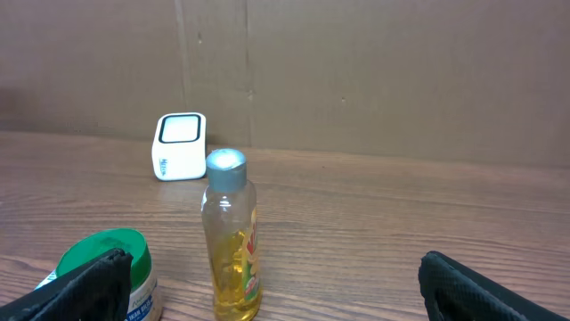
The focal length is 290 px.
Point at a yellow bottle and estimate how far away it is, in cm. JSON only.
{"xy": [228, 201], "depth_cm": 22.5}
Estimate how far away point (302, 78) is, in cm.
57.9
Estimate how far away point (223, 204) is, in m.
0.226
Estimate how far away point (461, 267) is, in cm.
7.8
